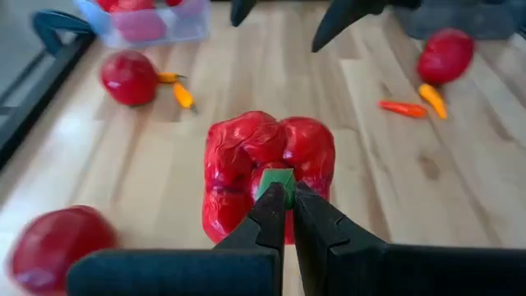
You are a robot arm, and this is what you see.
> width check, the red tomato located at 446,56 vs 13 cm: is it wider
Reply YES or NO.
NO
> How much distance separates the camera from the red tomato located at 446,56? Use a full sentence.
The camera is separated from the red tomato located at 446,56 by 33.3 cm.
